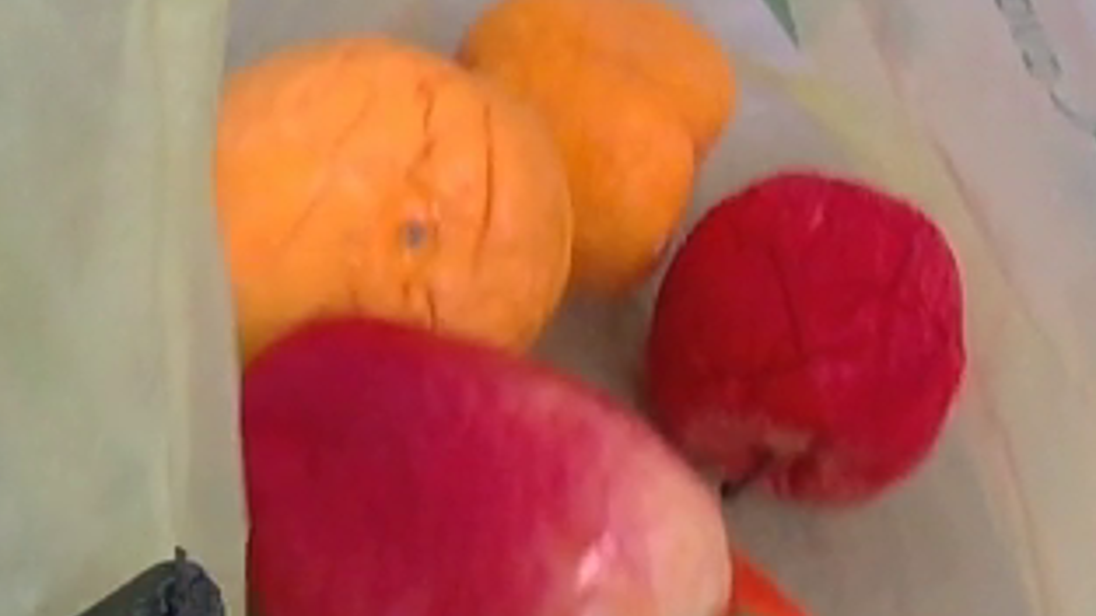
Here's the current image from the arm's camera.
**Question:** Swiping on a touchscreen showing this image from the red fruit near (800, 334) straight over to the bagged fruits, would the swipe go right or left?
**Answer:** left

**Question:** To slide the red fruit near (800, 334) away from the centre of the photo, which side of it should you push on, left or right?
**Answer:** left

